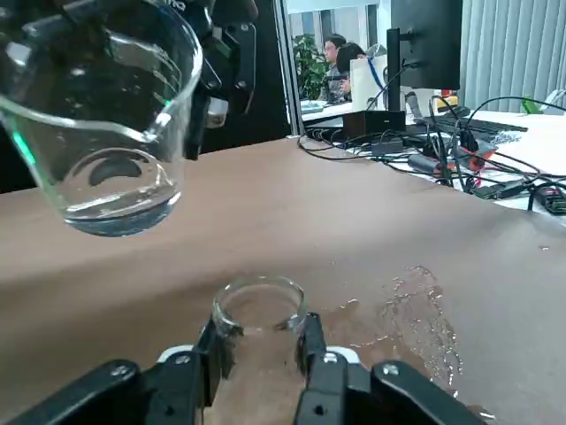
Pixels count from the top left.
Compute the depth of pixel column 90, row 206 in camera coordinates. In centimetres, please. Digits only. 21.0
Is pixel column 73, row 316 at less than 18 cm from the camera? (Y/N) N
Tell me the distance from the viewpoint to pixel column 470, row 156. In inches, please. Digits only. 28.1
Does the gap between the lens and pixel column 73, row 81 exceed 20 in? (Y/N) N
